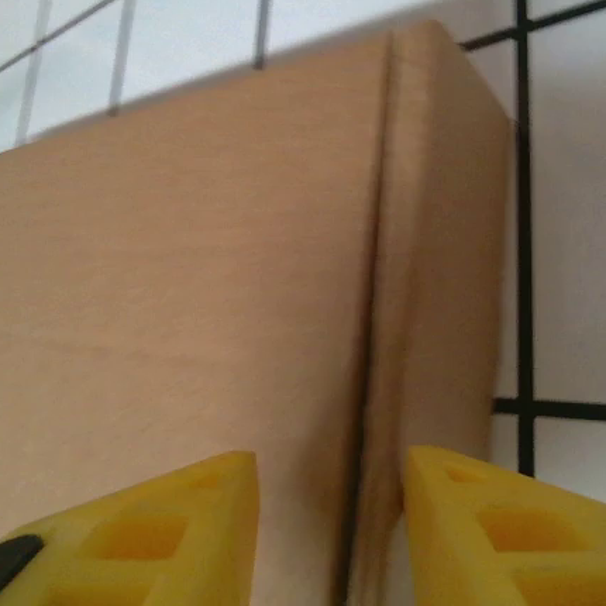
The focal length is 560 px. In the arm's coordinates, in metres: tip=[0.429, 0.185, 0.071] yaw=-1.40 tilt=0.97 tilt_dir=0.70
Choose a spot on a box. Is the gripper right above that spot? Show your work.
Box: pixel (150, 296)
Where the gripper would land: (346, 478)
Gap right in the image ≈ -0.057 m
Gap up in the image ≈ 0.043 m
Image right, in the arm's axes = (cos(yaw), sin(yaw)) = (cos(-1.40), sin(-1.40)) = (0.170, -0.985)
Image up, in the arm's axes = (-sin(yaw), cos(yaw)) = (0.985, 0.170)
Move = gap right × image right + gap up × image up = -0.057 × (0.170, -0.985) + 0.043 × (0.985, 0.170) = (0.033, 0.063) m
New position = tip + move = (0.429, 0.185) + (0.033, 0.063) = (0.462, 0.248) m
Length of the move = √(0.033² + 0.063²) = 0.071 m
Lined up (within 0.02 m)? 0.071 ≥ 0.02, so no
